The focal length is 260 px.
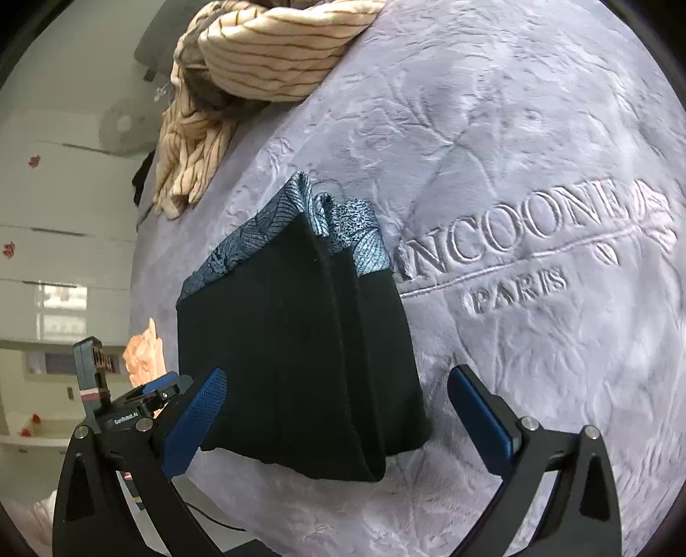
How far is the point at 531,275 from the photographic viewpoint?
0.114 meters

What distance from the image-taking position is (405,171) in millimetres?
164

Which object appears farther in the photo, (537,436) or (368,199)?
(368,199)

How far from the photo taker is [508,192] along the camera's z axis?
121 mm

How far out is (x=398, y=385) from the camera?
138mm

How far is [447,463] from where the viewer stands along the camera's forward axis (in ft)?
0.379

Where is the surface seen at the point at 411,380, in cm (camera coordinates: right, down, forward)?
(4.3, 5.1, 14.2)

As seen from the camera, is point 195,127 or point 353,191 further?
point 195,127

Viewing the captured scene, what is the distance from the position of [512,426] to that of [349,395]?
0.276ft

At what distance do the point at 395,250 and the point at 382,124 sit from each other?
98 mm

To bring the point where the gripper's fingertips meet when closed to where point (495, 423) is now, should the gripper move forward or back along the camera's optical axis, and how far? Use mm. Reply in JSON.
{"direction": "back", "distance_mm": 65}

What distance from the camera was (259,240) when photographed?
0.610 ft

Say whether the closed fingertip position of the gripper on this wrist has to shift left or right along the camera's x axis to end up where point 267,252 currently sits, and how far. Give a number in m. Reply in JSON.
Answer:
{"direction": "left", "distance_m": 0.050}

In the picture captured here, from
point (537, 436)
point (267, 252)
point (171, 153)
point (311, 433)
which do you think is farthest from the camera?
point (171, 153)

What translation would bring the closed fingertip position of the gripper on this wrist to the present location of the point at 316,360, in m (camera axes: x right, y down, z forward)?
(-0.013, 0.002, 0.014)

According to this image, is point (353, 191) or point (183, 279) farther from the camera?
point (183, 279)

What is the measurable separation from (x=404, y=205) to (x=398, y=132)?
5.7 cm

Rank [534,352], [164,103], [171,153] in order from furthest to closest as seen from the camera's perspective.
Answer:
[164,103]
[171,153]
[534,352]

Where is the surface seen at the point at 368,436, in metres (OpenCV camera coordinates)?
(0.016, 0.075, 0.122)

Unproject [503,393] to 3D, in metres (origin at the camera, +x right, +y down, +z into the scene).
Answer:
(0.087, 0.053, 0.110)

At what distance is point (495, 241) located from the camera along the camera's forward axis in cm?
12.9

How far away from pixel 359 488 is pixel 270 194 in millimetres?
273

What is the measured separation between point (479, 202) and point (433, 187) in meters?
0.032

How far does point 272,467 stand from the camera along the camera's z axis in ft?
0.737

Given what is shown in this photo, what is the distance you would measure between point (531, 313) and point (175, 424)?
16.2cm

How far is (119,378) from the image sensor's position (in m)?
2.521

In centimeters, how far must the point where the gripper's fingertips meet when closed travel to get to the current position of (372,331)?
2.7
